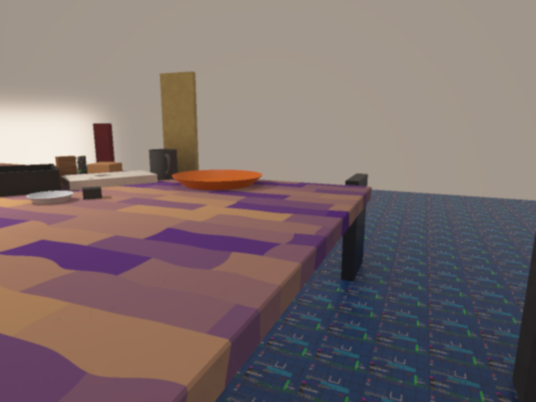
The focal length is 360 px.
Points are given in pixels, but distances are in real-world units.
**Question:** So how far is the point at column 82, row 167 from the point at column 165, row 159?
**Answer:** 8.8 inches

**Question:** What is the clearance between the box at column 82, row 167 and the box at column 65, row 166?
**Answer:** 1.0 inches

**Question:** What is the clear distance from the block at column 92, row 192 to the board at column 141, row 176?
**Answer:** 4.2 inches

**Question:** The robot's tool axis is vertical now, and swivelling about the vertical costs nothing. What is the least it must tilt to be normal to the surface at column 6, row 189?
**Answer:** 90°

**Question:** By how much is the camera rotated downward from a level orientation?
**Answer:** 12°

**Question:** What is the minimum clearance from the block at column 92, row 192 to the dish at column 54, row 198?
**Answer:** 0.6 inches

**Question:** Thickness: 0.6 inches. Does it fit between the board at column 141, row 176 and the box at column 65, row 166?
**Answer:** Yep

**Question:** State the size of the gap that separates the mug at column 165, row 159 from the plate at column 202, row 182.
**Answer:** 1.0 inches

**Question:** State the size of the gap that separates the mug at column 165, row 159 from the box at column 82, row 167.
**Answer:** 6.8 inches

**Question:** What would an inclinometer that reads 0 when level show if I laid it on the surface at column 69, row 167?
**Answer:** 90°

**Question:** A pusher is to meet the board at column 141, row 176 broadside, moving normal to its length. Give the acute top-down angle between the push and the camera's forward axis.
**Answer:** 38°

